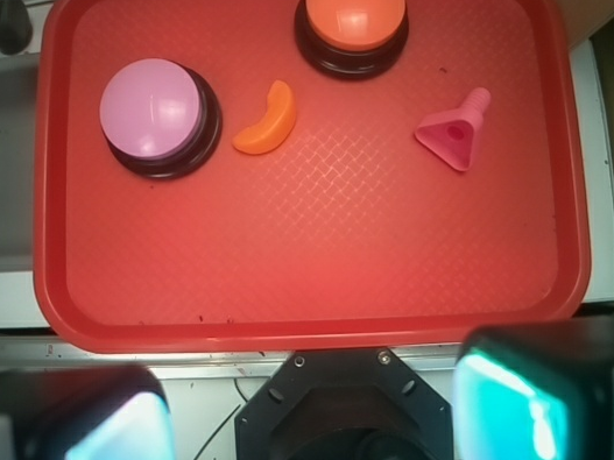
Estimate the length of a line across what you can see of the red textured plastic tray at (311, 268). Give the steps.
True span ~ 40.9 cm
Edges: (36, 159), (580, 159)
Span in the image = 580 - 36 = 544 px
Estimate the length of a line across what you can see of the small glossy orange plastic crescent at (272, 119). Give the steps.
True span ~ 5.7 cm
Edges: (248, 154), (293, 92)
Span in the image = sqrt((293 - 248)**2 + (154 - 92)**2) = 77 px
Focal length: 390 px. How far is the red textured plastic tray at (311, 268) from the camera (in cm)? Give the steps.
Distance = focal length * true span / span in the image = 390 * 40.9 / 544 = 29.3 cm
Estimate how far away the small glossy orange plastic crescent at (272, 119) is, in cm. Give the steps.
Distance = focal length * true span / span in the image = 390 * 5.7 / 77 = 28.9 cm
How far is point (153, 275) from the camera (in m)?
0.281
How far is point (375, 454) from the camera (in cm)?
19.2
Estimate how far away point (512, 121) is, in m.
0.297
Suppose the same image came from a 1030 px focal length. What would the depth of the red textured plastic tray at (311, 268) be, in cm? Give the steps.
Distance = focal length * true span / span in the image = 1030 * 40.9 / 544 = 77.4 cm
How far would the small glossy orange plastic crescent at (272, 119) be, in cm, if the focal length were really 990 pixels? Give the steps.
Distance = focal length * true span / span in the image = 990 * 5.7 / 77 = 73.3 cm
